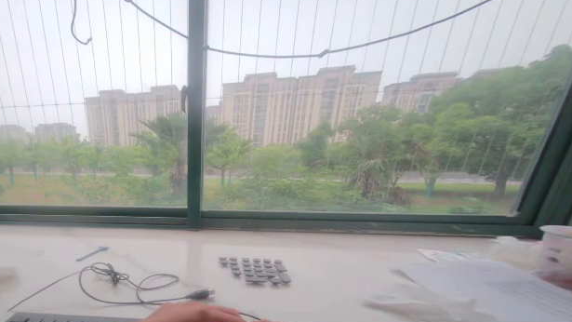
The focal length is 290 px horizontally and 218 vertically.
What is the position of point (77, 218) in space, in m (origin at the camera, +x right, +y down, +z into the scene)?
(-0.699, 0.233, 0.826)

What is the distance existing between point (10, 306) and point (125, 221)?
21.89 inches

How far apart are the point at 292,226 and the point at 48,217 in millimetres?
848

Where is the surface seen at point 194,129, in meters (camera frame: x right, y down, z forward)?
(-0.242, -0.121, 0.820)

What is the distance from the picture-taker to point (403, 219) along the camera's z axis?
3.309 feet

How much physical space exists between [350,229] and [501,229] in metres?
0.416

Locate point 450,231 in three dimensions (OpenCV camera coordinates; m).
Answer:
(0.466, 0.284, 1.026)

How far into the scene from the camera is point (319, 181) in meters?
6.209

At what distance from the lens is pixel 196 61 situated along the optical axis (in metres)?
0.804

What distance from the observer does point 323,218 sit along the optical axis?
0.951 m

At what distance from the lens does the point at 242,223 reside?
88.5 cm

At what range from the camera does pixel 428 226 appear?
3.343 ft

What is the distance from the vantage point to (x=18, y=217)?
0.777 metres

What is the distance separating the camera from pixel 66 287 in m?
0.356

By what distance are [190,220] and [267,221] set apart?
24.2 cm

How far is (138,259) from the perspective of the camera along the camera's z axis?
53.3 centimetres
